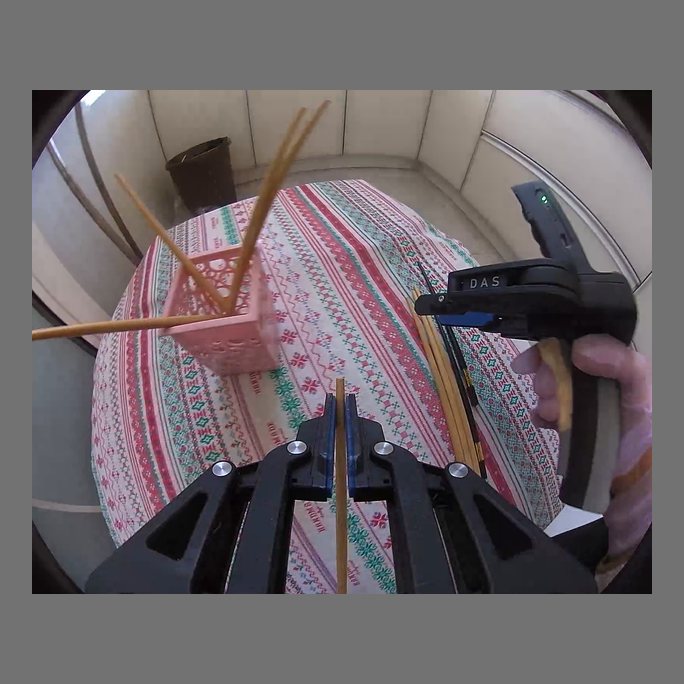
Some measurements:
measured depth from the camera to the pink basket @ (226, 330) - 14.4 centimeters
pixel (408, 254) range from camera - 30.7 centimeters
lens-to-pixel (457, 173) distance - 73.1 centimeters
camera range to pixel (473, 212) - 76.5 centimeters
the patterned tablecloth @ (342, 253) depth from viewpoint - 28.9 centimeters
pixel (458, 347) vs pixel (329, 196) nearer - pixel (458, 347)
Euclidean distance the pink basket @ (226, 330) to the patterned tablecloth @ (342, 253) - 19.6 centimeters
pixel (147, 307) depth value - 25.7 centimeters
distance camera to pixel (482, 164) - 58.1 centimeters
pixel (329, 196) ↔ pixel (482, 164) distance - 71.1 centimeters
